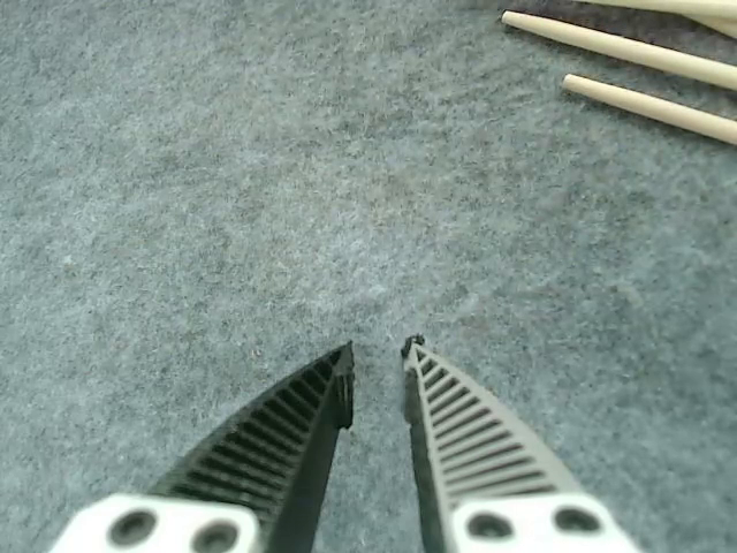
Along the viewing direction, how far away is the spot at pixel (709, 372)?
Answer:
13.4 centimetres
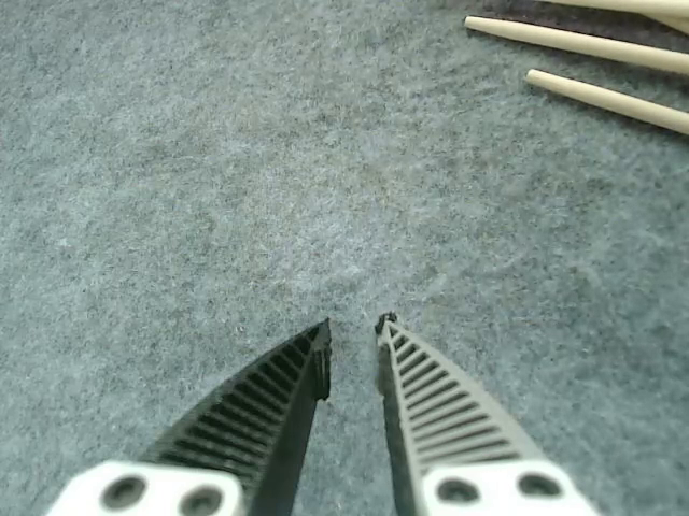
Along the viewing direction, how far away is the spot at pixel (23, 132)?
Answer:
25.3 centimetres
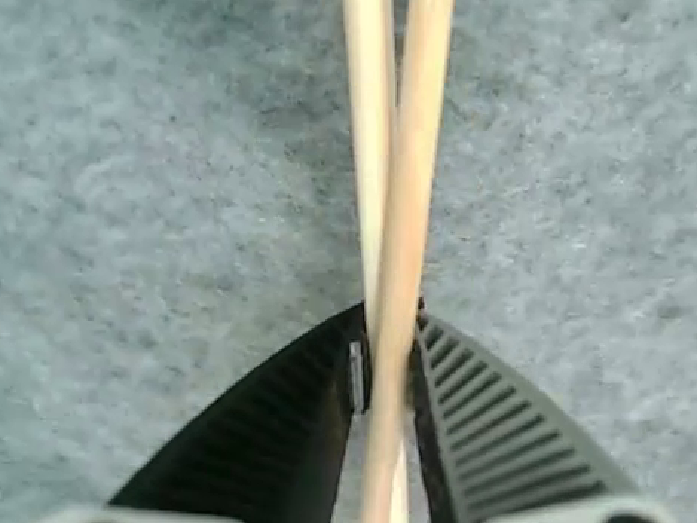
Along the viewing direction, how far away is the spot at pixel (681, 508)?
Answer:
17.2 centimetres
